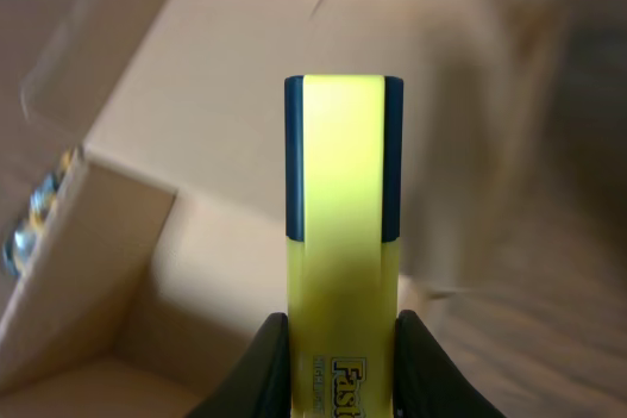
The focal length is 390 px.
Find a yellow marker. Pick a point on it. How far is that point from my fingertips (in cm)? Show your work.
Where the fingertips would meet: pixel (337, 343), depth ≈ 9.5 cm
Yellow marker: pixel (343, 107), depth ≈ 7.4 cm
Forward = object depth − fingertip depth = 7.4 − 9.5 = -2.1 cm
Right of the fingertips ≈ 0.1 cm
Down from the fingertips ≈ -5.3 cm
Distance = √(forward² + right² + down²) = √((-2.1)² + 0.1² + (-5.3)²) = 5.7 cm
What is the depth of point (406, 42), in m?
0.196
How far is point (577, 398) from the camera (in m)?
0.250
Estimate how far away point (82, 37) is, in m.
0.309
